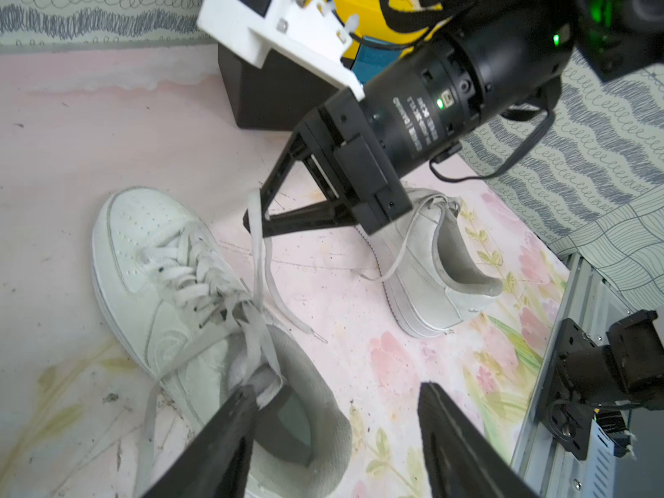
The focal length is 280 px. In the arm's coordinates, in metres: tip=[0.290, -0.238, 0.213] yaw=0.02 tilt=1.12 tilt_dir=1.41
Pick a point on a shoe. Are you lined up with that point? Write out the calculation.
Shoe: pixel (191, 325)
Going straight down, the gripper lands at: (262, 434)
Gap right in the picture ≈ -0.066 m
Gap up in the picture ≈ 0.051 m
Picture right, in the arm's axes = (cos(yaw), sin(yaw)) = (cos(0.02), sin(0.02)) = (1.000, 0.020)
Picture up, in the arm's axes = (-sin(yaw), cos(yaw)) = (-0.020, 1.000)
Move = gap right * picture right + gap up * picture up = -0.066 * (1.000, 0.020) + 0.051 * (-0.020, 1.000) = (-0.067, 0.050) m
Target = tip + move = (0.290, -0.238) + (-0.067, 0.050) = (0.223, -0.188) m
Length of the move = sqrt((-0.067)^2 + 0.050^2) = 0.084 m
Lined up (within 0.02 m)? 0.084 >= 0.02, so no
